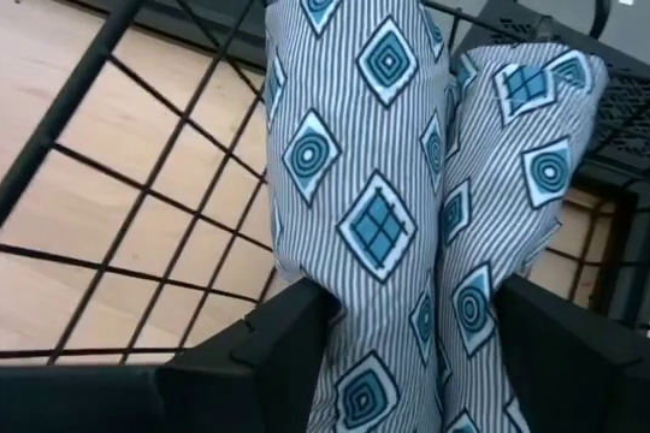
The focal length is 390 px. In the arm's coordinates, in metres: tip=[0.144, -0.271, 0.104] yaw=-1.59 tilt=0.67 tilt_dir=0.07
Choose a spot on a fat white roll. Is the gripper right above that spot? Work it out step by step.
Fat white roll: pixel (367, 181)
Spot straight below the gripper: (405, 285)
Offset right in the picture ≈ -0.008 m
Offset up in the picture ≈ 0.021 m
Picture right, in the arm's axes = (cos(yaw), sin(yaw)) = (cos(-1.59), sin(-1.59)) = (-0.019, -1.000)
Picture up, in the arm's axes = (-sin(yaw), cos(yaw)) = (1.000, -0.019)
Move = offset right * picture right + offset up * picture up = -0.008 * (-0.019, -1.000) + 0.021 * (1.000, -0.019) = (0.021, 0.008) m
Goal = tip + move = (0.144, -0.271) + (0.021, 0.008) = (0.165, -0.263) m
Length of the move = sqrt(0.021^2 + 0.008^2) = 0.022 m
Lined up (within 0.02 m)? 0.022 >= 0.02, so no
